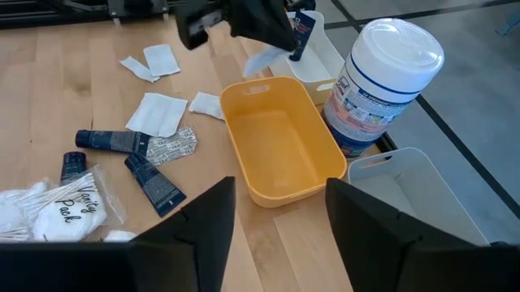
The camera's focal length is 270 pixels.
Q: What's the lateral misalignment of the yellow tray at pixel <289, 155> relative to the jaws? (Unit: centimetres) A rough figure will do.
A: Something like 4cm right.
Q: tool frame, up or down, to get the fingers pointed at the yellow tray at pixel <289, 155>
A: It's down in the gripper's frame.
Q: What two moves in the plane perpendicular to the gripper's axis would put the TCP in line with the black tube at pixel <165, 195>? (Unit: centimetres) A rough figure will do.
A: You'd move 15cm left and 15cm down.
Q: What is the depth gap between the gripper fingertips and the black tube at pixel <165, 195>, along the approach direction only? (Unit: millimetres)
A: Close to 242mm.
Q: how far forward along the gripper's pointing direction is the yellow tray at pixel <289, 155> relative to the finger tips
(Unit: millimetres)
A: 328mm ahead.
